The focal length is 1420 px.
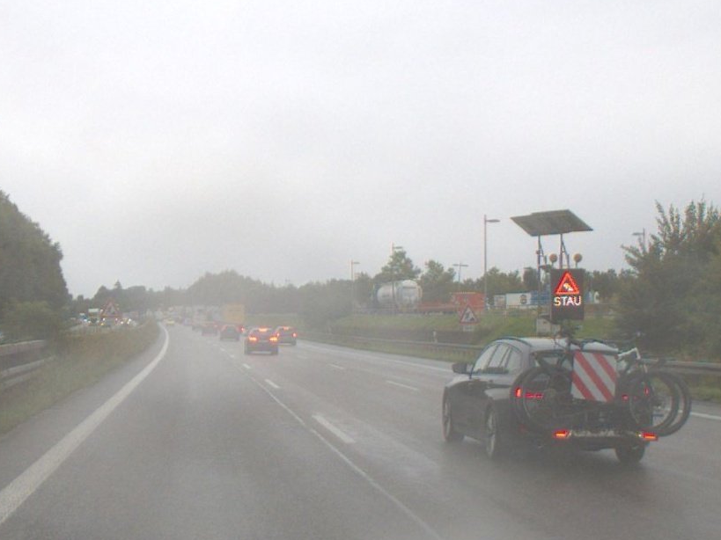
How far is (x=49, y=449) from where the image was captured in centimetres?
1805

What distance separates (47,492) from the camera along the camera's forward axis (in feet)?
43.7

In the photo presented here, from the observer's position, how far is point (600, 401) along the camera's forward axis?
14684mm

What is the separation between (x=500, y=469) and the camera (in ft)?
52.9

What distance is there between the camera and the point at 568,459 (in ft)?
48.4

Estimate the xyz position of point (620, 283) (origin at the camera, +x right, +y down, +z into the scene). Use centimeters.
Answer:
(979, 52, 5505)

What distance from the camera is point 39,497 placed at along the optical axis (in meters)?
13.0

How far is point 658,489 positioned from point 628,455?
1.71ft

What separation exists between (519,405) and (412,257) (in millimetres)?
57176

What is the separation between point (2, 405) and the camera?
22.5 m

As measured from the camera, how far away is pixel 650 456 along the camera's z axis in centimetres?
1506

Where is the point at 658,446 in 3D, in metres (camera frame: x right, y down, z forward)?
(3.05, 1.73, 14.89)

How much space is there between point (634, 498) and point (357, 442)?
717 cm

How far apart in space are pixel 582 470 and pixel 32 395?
12257mm

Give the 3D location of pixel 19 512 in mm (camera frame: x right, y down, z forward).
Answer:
(-2915, 1980, 11928)

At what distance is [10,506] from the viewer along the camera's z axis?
12.2 m
